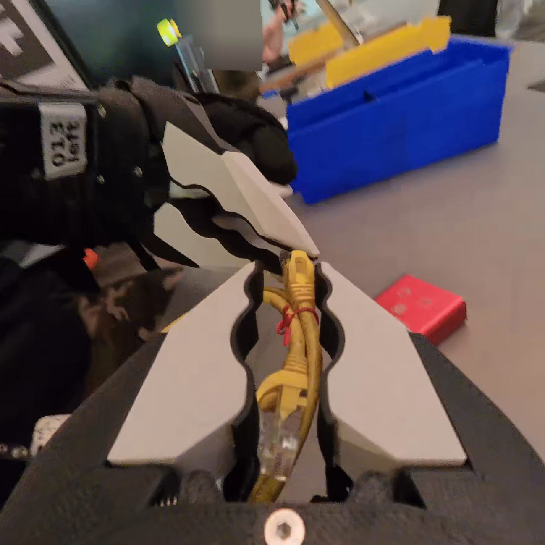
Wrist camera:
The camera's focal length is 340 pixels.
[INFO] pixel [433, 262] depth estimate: 0.308 m.
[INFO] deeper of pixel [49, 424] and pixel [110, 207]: Pixel [49, 424].
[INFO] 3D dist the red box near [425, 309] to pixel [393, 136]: 0.289 m.
